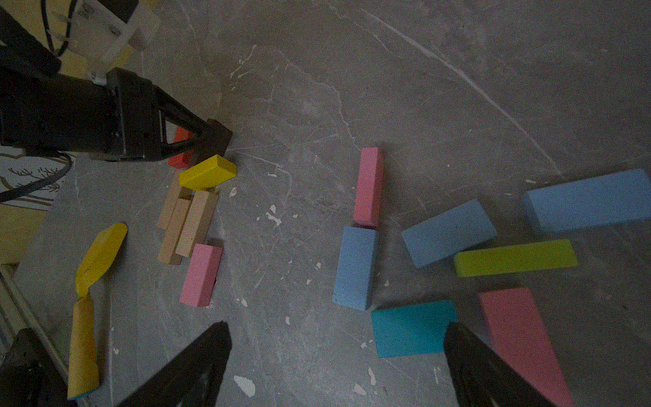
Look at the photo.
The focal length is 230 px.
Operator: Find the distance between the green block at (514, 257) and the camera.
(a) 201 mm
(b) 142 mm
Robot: (b) 142 mm
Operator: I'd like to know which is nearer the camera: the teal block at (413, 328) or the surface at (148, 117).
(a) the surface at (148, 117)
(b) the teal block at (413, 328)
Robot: (b) the teal block at (413, 328)
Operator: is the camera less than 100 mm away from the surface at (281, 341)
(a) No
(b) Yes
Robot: (a) No
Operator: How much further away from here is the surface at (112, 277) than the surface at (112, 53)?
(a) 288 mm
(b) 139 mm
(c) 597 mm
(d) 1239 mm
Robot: (b) 139 mm
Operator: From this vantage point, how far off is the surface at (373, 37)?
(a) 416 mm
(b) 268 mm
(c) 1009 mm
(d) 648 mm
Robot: (b) 268 mm
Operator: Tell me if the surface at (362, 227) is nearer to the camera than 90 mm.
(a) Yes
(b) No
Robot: (b) No
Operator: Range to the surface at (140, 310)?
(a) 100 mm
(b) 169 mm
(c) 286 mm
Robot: (c) 286 mm
